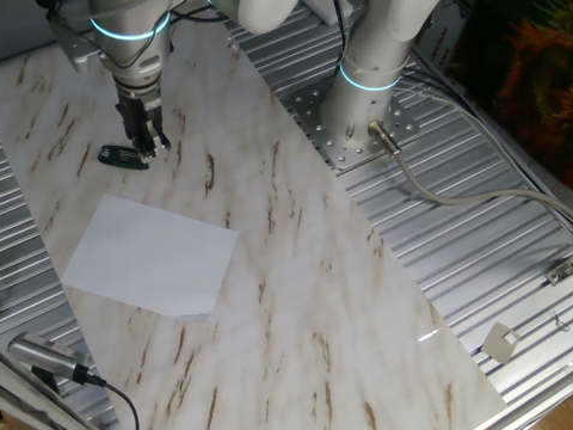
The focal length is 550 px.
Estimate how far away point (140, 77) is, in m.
0.741
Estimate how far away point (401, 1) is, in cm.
88.0
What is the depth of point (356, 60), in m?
1.044
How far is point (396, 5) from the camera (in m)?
0.888
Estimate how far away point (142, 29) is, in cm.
67.1
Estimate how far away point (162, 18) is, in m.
0.685
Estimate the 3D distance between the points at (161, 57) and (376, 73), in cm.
48.5
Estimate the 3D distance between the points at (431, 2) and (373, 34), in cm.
10.6
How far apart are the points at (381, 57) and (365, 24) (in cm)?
6.9
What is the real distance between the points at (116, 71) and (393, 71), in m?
0.565
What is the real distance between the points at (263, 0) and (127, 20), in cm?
16.4
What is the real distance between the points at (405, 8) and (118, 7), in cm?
49.4
